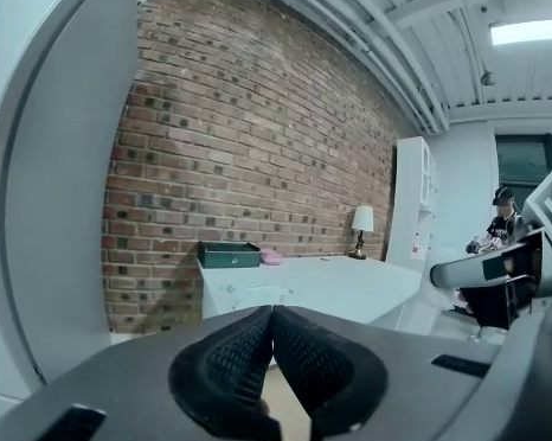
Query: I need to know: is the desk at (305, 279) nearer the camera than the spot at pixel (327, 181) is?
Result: yes
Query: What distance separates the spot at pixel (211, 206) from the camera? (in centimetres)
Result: In camera coordinates, the spot at pixel (211, 206) has a depth of 80.7 centimetres.
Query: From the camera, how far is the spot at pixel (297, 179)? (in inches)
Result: The spot at pixel (297, 179) appears at a camera distance of 42.0 inches.
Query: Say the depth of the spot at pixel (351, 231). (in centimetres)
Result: The spot at pixel (351, 231) sits 143.1 centimetres from the camera.
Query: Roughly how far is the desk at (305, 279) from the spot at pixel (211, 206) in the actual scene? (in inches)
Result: The Euclidean distance from the desk at (305, 279) to the spot at pixel (211, 206) measures 21.0 inches.
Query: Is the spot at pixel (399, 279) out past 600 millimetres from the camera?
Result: yes
